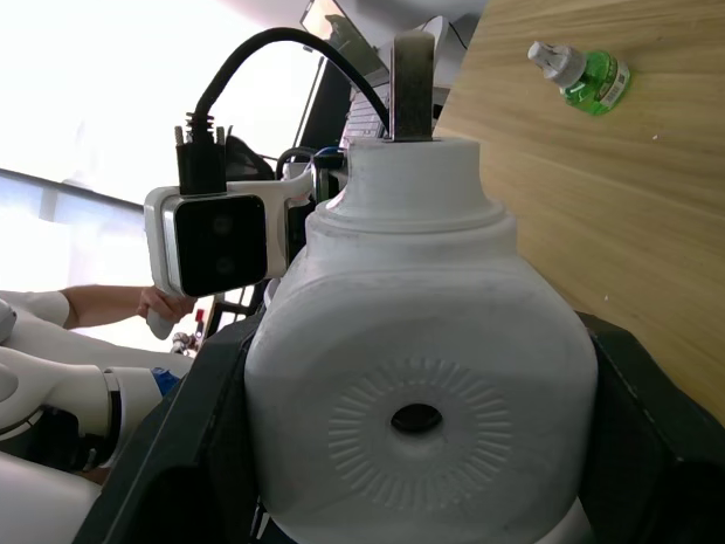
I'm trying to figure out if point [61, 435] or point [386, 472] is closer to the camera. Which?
point [386, 472]
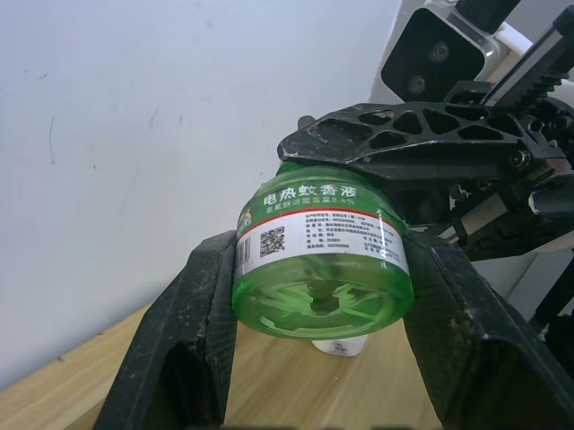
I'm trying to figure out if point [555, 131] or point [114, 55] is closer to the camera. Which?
point [555, 131]
